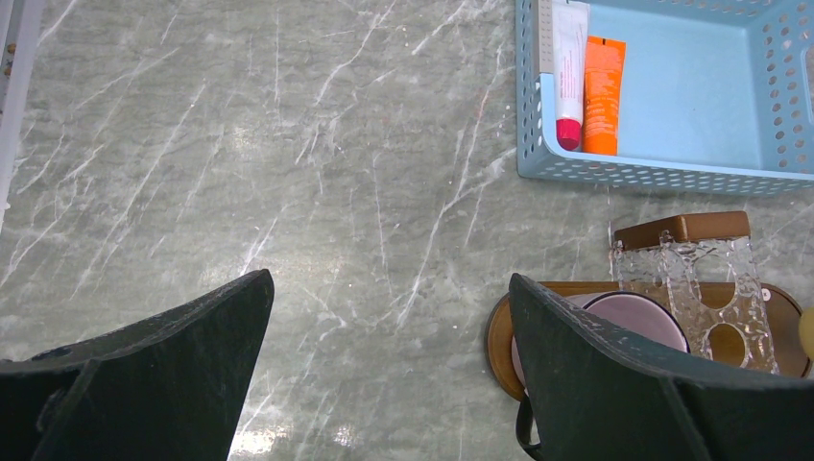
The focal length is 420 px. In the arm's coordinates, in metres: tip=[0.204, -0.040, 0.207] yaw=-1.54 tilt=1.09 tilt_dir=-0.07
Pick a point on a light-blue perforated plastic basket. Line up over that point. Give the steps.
Light-blue perforated plastic basket: at (663, 175)
Going straight down, the gripper lands at: (355, 299)
Error right in the picture ≈ 0.242 m
Error up in the picture ≈ 0.100 m
Picture right, in the arm's axes = (cos(yaw), sin(yaw)) = (cos(-1.54), sin(-1.54)) = (0.031, -1.000)
Picture up, in the arm's axes = (-sin(yaw), cos(yaw)) = (1.000, 0.031)
Move = error right · picture right + error up · picture up = 0.242 · (0.031, -1.000) + 0.100 · (1.000, 0.031) = (0.108, -0.239) m
New position = tip + move = (0.204, -0.040) + (0.108, -0.239) = (0.312, -0.279) m
Distance to move = √(0.108² + (-0.239)²) = 0.262 m
Lined up before moving (within 0.02 m)? 0.262 ≥ 0.02, so no
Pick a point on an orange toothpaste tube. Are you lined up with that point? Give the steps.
Orange toothpaste tube: at (604, 95)
Going straight down, the gripper lands at: (355, 299)
Error right in the picture ≈ 0.220 m
Error up in the picture ≈ 0.186 m
Picture right, in the arm's axes = (cos(yaw), sin(yaw)) = (cos(-1.54), sin(-1.54)) = (0.031, -1.000)
Picture up, in the arm's axes = (-sin(yaw), cos(yaw)) = (1.000, 0.031)
Move = error right · picture right + error up · picture up = 0.220 · (0.031, -1.000) + 0.186 · (1.000, 0.031) = (0.193, -0.214) m
New position = tip + move = (0.204, -0.040) + (0.193, -0.214) = (0.397, -0.254) m
Distance to move = √(0.193² + (-0.214)²) = 0.288 m
Lined up (within 0.02 m)? 0.288 ≥ 0.02, so no
